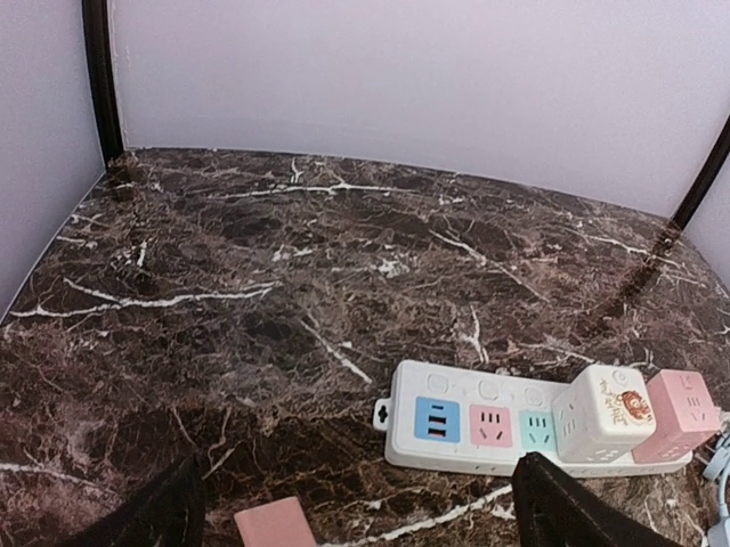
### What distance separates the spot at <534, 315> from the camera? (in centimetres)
Somewhere near 39.5 cm.

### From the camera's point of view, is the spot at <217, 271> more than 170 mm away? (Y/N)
Y

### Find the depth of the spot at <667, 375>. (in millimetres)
It's about 238 mm away.

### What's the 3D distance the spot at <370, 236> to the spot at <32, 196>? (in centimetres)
About 43.7 cm apart.

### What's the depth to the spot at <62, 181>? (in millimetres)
Around 437 mm.

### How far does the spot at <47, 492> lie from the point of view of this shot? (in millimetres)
Looks like 190 mm.

